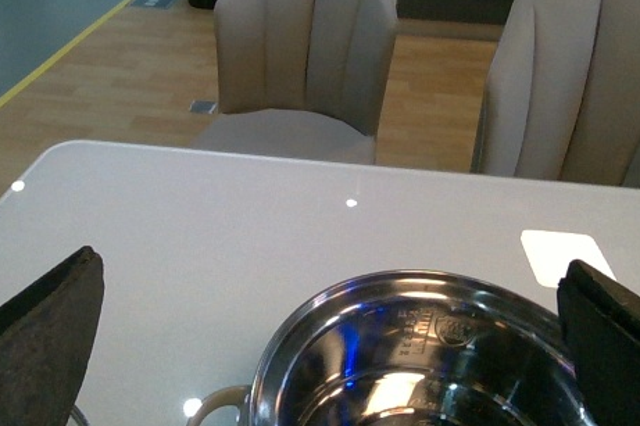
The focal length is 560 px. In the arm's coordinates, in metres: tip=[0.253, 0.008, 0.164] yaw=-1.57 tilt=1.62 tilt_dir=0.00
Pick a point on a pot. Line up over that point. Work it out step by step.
Pot: at (432, 398)
Where the gripper would land: below the image
Error right in the image ≈ 0.113 m
Error up in the image ≈ 0.197 m
Image right, in the arm's axes = (cos(yaw), sin(yaw)) = (cos(-1.57), sin(-1.57)) = (0.001, -1.000)
Image up, in the arm's axes = (-sin(yaw), cos(yaw)) = (1.000, 0.001)
Move = error right × image right + error up × image up = 0.113 × (0.001, -1.000) + 0.197 × (1.000, 0.001) = (0.197, -0.113) m
New position = tip + move = (0.253, 0.008) + (0.197, -0.113) = (0.450, -0.105) m
Distance to move = √(0.197² + (-0.113)²) = 0.227 m
Lined up before the move (within 0.02 m)? 0.227 ≥ 0.02, so no
